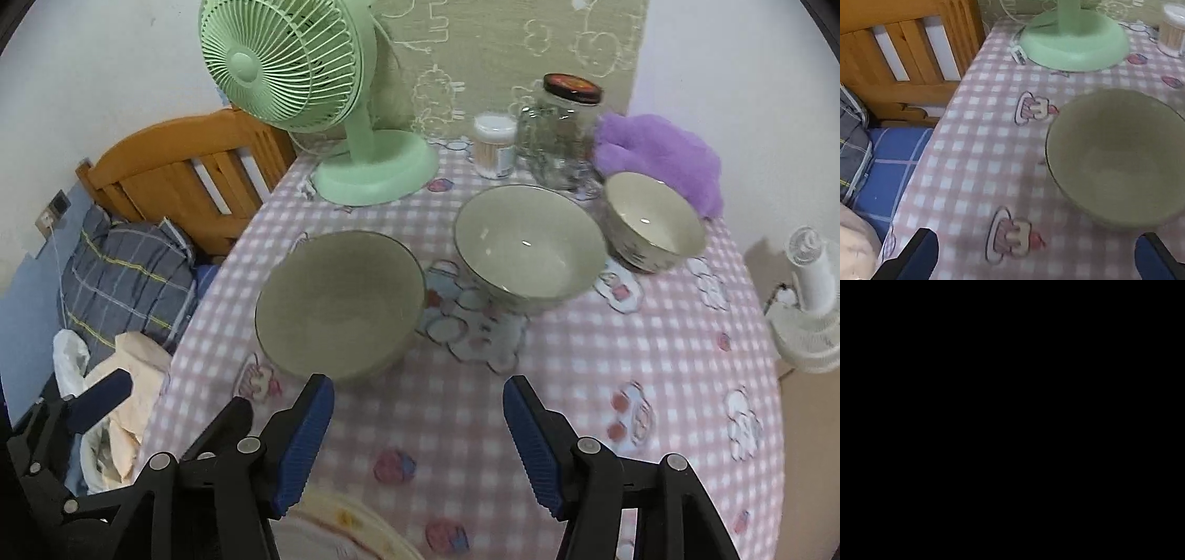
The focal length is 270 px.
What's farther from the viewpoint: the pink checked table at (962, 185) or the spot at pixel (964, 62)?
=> spot at pixel (964, 62)
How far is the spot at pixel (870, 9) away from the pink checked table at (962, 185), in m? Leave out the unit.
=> 0.505
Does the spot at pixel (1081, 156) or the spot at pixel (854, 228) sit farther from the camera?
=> spot at pixel (854, 228)
